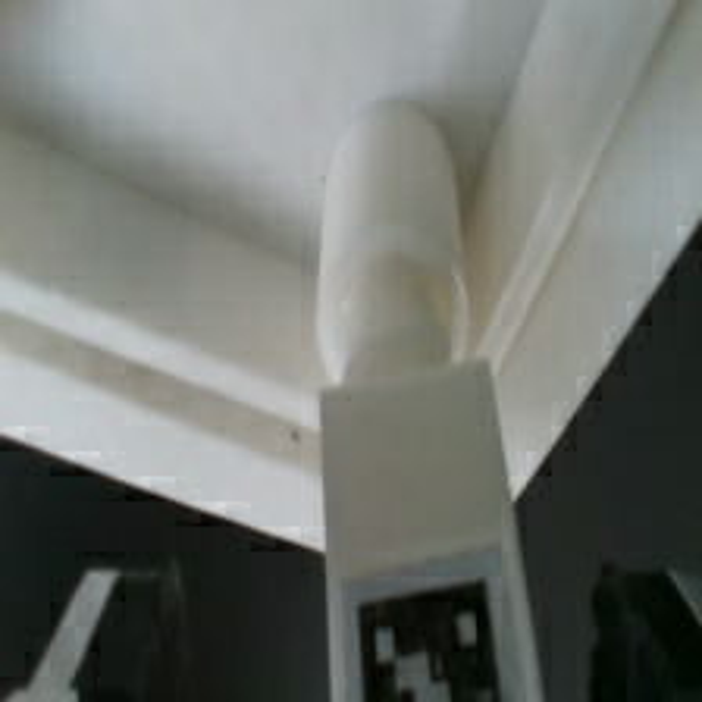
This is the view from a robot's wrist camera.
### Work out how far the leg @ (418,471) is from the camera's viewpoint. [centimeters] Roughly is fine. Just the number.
9

